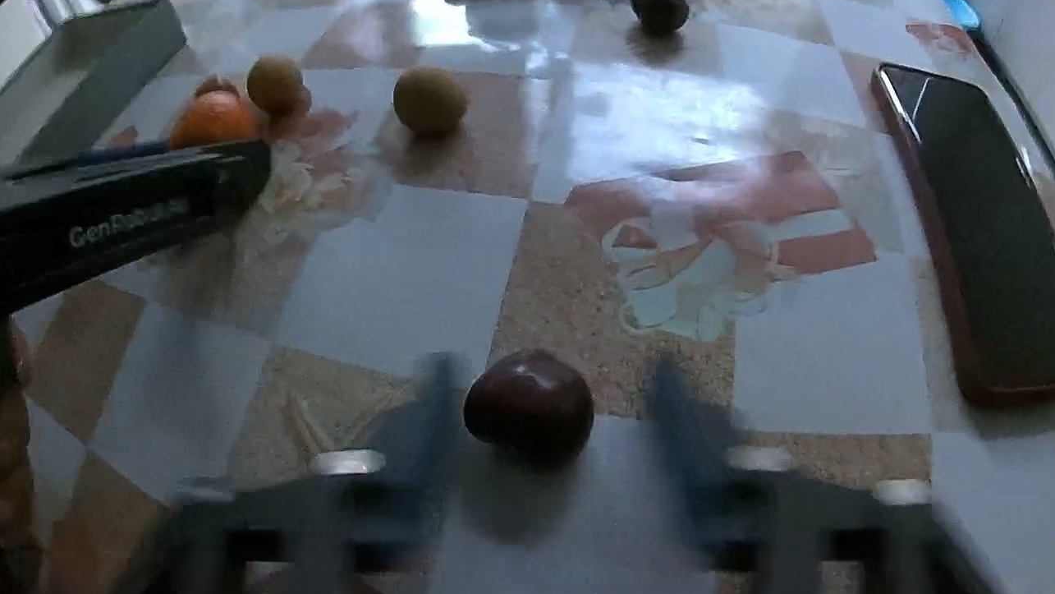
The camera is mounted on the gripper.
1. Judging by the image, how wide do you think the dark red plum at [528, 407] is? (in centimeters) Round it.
3
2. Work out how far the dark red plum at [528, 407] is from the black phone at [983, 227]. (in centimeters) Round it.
17
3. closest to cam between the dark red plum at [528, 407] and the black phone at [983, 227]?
dark red plum
